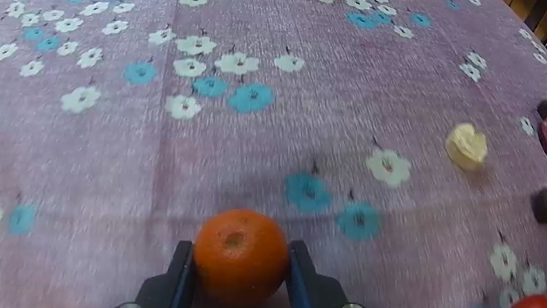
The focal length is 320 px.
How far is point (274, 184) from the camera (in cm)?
15.7
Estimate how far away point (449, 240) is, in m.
0.144
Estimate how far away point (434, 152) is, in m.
0.176
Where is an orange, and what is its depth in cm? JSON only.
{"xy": [239, 246], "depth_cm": 10.4}
